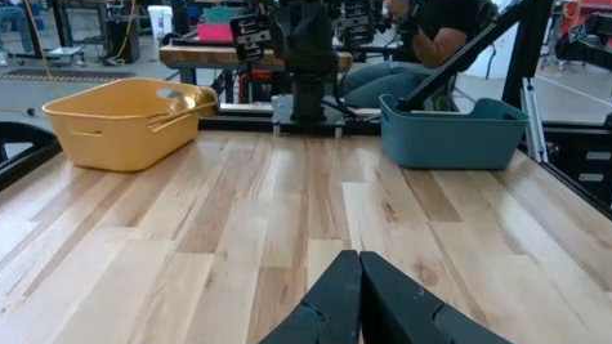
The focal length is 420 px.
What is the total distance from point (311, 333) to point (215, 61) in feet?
5.763

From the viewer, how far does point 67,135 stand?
55.1 centimetres

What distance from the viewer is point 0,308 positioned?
1.068 ft

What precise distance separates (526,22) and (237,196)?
1.771 feet

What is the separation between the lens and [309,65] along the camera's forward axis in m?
0.697

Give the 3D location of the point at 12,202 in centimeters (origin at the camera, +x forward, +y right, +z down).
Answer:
(48.2, -33.3, 3.6)

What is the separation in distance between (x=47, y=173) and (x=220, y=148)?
0.234m

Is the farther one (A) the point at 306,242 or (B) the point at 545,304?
(A) the point at 306,242

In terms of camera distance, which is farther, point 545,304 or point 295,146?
point 295,146

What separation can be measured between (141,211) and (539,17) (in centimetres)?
65.9

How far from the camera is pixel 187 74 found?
5.945 ft

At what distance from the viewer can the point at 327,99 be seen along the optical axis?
2.639ft

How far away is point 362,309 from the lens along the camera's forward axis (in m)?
0.085

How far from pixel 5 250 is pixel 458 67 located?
0.672 meters

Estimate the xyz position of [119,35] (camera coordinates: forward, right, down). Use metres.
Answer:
(4.886, -2.108, -1.538)

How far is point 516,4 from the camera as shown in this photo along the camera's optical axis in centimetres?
66.5

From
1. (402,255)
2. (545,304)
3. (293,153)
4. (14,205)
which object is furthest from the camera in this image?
(293,153)

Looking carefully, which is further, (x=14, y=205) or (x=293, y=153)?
(x=293, y=153)

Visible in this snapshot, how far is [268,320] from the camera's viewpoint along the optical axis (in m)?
0.319

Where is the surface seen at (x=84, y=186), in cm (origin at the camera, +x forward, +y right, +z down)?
(52.6, -27.4, 1.8)

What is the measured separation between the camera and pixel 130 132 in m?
0.539

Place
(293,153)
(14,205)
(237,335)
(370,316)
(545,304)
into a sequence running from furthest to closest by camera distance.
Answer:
(293,153), (14,205), (545,304), (237,335), (370,316)

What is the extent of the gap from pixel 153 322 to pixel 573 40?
0.864 meters
